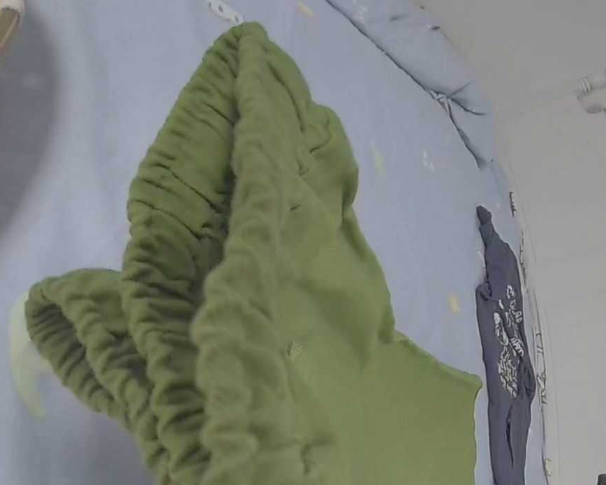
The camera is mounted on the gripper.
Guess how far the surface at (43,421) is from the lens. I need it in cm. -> 12 cm
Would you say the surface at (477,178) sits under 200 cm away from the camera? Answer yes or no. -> yes
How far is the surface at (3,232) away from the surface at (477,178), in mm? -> 984 mm
